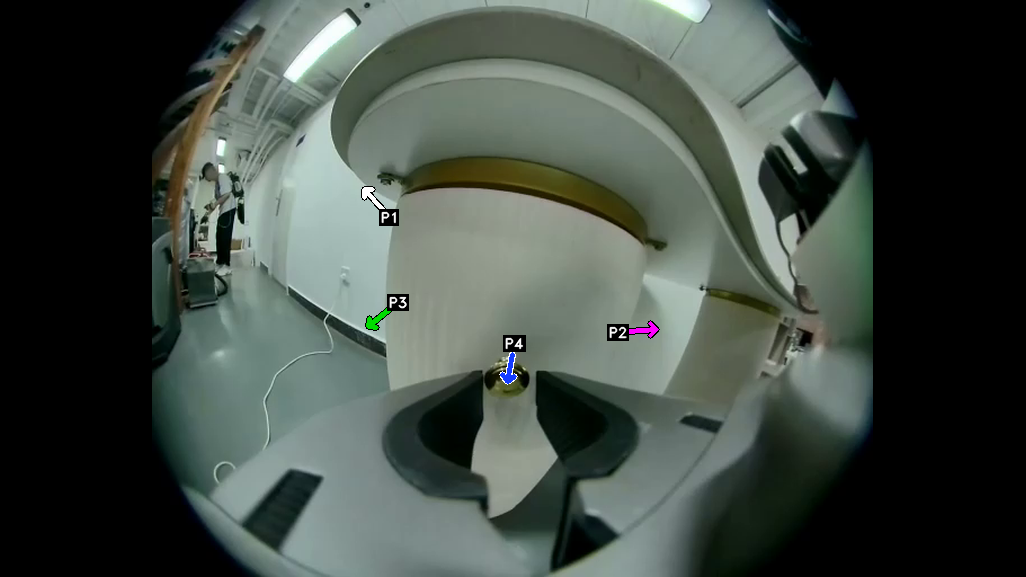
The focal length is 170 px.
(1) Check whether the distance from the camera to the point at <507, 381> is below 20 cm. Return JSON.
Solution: {"result": true}
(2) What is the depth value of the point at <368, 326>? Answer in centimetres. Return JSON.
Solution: {"result_cm": 84.7}
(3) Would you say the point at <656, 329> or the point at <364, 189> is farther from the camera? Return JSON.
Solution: {"result": "point at <364, 189>"}
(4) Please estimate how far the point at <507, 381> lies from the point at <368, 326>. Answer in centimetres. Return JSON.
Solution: {"result_cm": 116.2}
